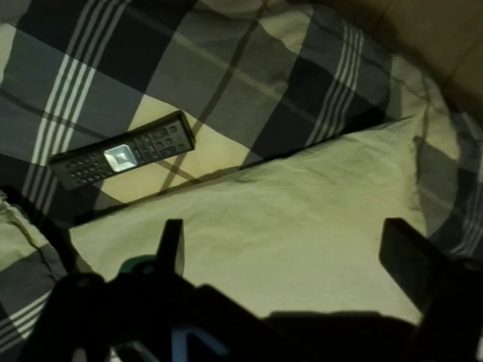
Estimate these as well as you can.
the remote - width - 4.7 centimetres
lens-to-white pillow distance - 46.9 centimetres
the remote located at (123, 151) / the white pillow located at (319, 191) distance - 25.5 centimetres
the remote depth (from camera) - 47.0 centimetres
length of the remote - 18.9 centimetres
